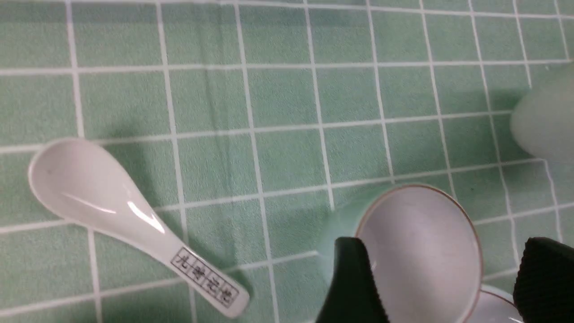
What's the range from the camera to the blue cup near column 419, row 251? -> 24.1 centimeters.
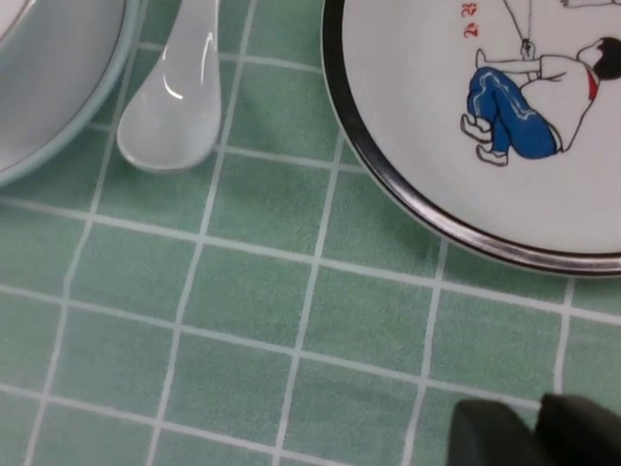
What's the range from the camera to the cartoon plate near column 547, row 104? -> 32.6 centimeters.
